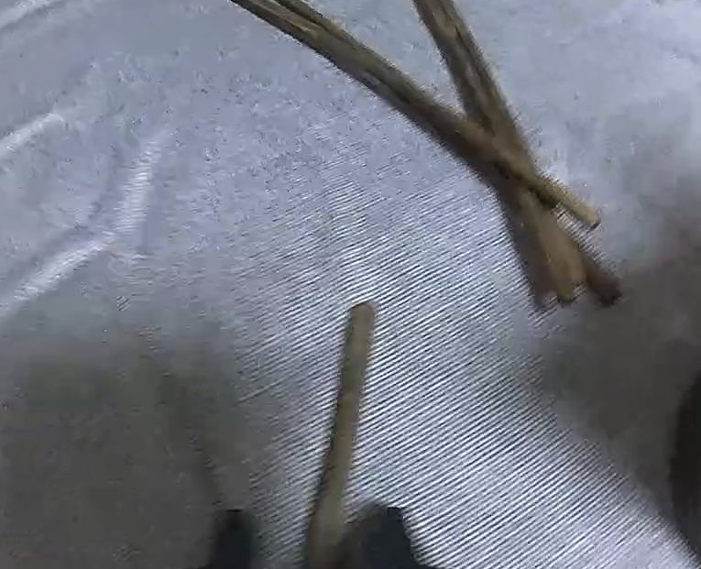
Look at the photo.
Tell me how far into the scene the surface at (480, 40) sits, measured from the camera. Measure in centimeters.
~21.9cm
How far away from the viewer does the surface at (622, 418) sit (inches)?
~5.5in
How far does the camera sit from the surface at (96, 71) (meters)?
~0.205m
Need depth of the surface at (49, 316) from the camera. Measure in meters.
~0.149m
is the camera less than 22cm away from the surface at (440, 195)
yep
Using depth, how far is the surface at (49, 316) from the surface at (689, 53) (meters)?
~0.311m
